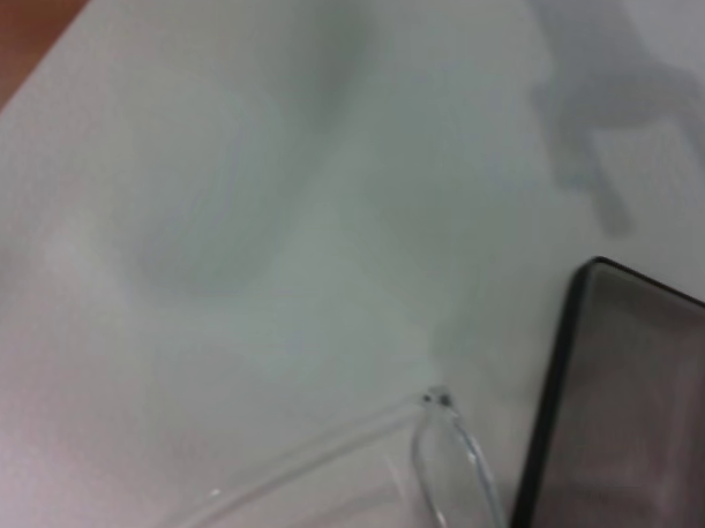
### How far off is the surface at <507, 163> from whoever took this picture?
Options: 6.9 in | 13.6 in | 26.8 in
13.6 in

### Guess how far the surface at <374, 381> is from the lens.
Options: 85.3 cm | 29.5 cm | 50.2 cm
29.5 cm

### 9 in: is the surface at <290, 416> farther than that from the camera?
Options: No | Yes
Yes

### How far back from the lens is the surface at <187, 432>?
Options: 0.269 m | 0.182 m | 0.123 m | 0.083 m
0.269 m

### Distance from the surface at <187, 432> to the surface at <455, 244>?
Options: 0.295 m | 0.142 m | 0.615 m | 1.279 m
0.142 m

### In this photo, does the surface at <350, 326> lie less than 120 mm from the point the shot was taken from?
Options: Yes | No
No

